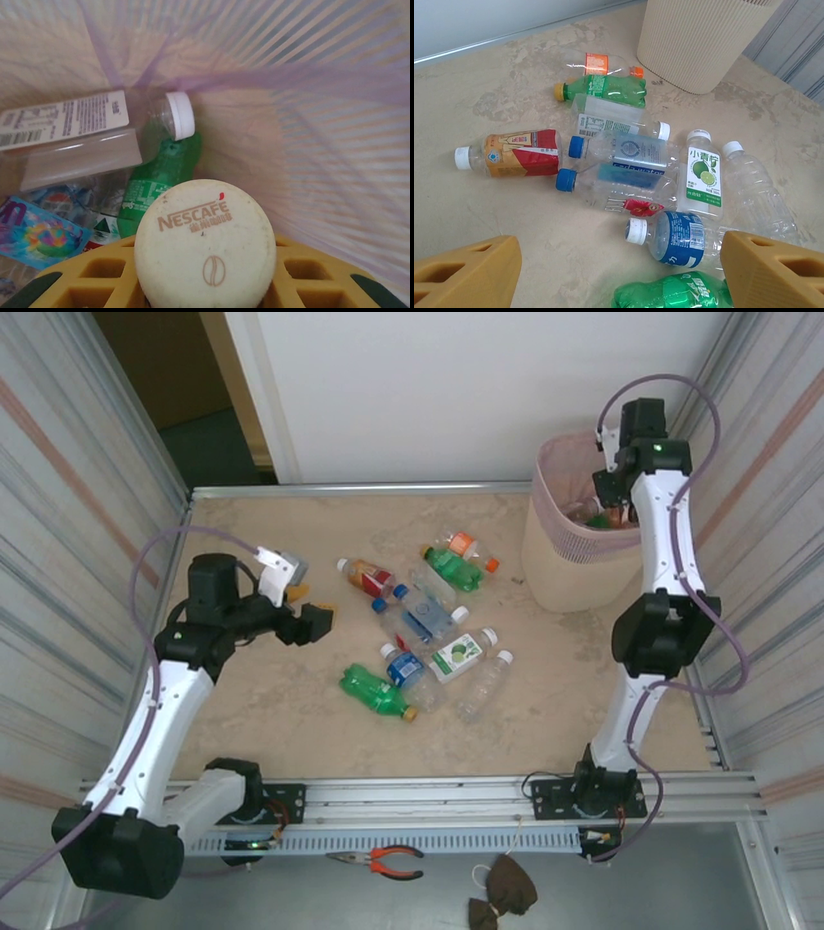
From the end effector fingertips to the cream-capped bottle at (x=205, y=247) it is 4 centimeters.
